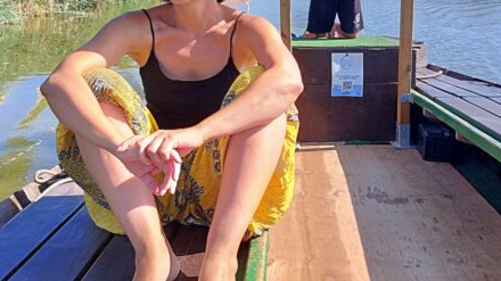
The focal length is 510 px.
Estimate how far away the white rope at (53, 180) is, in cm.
254.1
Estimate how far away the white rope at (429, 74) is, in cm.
394.7
